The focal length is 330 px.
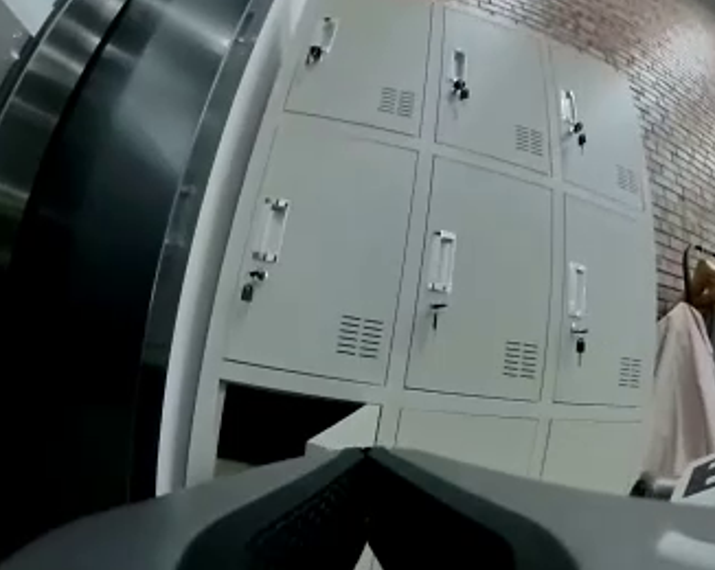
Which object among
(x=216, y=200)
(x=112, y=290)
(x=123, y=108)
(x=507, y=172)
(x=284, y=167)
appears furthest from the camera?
(x=507, y=172)

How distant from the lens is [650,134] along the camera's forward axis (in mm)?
1217

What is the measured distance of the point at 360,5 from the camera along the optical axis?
2.026 feet

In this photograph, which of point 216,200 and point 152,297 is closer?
point 152,297

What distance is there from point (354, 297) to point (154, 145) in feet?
1.13

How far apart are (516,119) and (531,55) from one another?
0.755 feet

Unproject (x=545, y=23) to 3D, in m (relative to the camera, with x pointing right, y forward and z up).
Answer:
(0.902, 1.236, 1.275)

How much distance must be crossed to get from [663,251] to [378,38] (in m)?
1.41

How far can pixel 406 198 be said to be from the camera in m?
0.55

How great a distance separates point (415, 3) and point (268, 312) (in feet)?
2.52

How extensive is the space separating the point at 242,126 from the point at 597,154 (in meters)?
0.74

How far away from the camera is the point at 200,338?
1.566ft

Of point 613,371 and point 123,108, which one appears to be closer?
point 123,108

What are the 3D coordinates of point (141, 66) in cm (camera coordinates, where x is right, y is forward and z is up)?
(-28.9, 35.3, 29.6)

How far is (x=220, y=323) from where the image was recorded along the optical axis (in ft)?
1.59

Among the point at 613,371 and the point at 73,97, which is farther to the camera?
the point at 613,371

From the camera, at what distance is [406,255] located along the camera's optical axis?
536 mm

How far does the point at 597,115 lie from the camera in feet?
2.14

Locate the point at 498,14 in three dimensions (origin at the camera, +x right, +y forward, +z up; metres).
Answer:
(0.639, 1.199, 1.236)

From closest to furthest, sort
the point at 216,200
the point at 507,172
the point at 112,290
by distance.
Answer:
the point at 112,290
the point at 216,200
the point at 507,172

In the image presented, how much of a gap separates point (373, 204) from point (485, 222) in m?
0.20

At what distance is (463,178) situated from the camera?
572 mm

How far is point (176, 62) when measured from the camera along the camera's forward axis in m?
0.36
